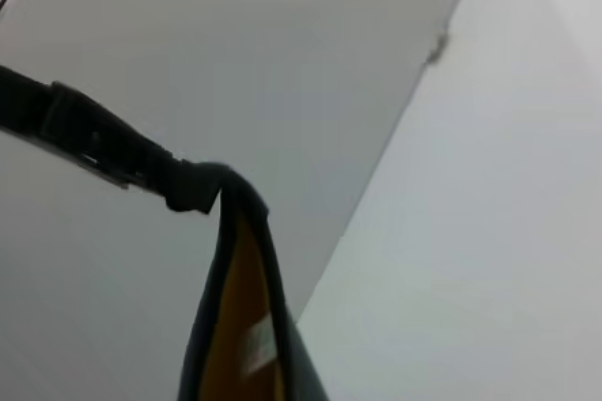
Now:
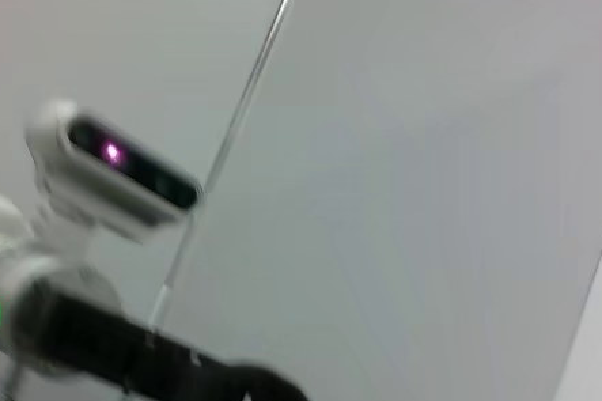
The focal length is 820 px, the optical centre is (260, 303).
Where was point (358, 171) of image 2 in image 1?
[143, 52]
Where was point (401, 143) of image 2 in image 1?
[189, 33]
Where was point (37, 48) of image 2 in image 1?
out of view
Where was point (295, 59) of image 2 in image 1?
out of view
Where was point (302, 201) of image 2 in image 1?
[83, 71]
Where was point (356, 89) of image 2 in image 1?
out of view
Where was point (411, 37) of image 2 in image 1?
out of view
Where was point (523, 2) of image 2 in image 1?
out of view
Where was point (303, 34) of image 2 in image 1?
out of view
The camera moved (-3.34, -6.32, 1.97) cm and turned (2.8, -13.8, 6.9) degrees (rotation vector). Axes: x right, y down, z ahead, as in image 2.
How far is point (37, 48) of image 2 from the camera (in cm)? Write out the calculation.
Same point in image 1: out of view, so can't triangulate
Depth by eye ≈ 64.7 cm
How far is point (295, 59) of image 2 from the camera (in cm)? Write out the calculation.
Same point in image 1: out of view, so can't triangulate
Depth by eye ≈ 69.8 cm
